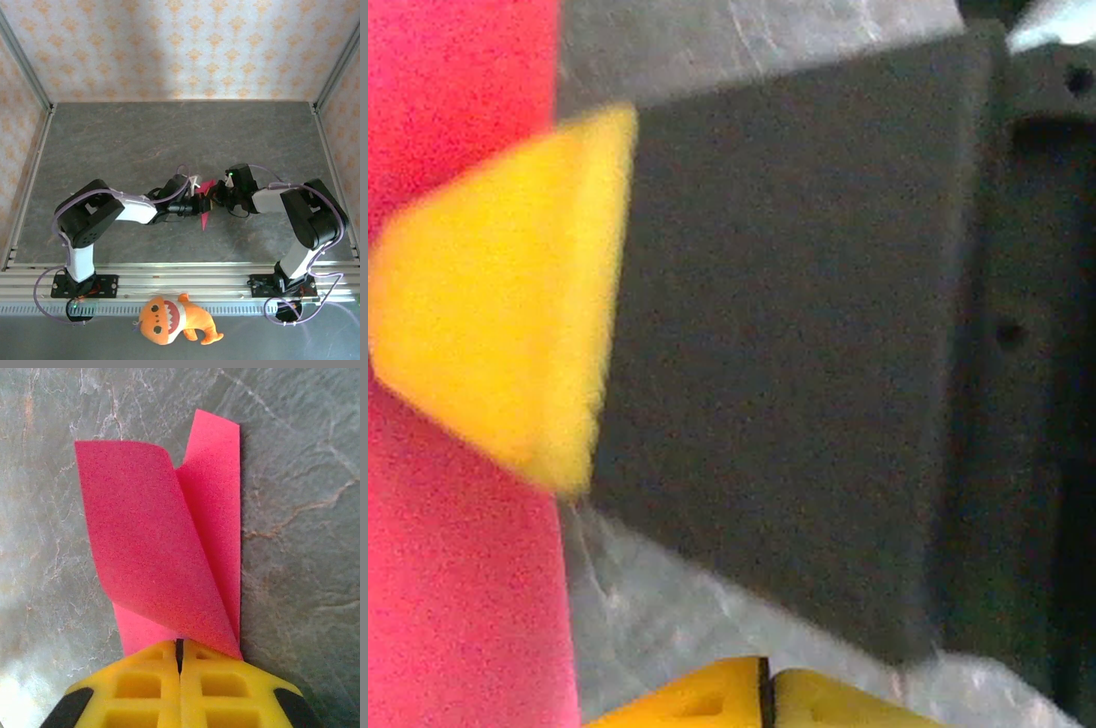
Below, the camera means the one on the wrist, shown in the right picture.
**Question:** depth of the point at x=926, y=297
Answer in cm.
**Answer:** Approximately 6.9 centimetres.

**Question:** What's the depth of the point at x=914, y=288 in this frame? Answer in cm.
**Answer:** Maybe 7.0 centimetres.

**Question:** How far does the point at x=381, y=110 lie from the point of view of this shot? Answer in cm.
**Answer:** 10.0 centimetres, roughly.

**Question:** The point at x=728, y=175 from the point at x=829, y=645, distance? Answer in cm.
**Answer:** About 11.2 centimetres apart.

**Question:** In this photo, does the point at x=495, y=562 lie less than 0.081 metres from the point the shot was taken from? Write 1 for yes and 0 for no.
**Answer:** 0

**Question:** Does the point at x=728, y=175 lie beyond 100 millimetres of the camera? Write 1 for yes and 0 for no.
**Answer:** 0

